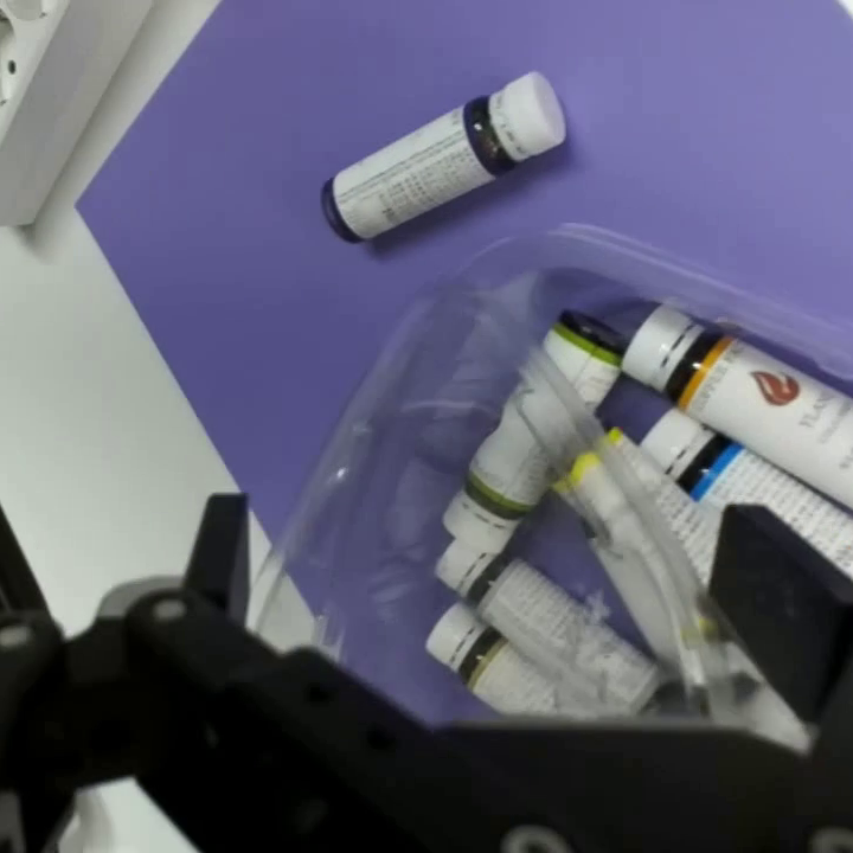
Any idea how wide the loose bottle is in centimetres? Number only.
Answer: 2.5
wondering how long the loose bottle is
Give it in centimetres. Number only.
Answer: 8.2
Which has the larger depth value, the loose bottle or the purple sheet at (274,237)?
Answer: purple sheet
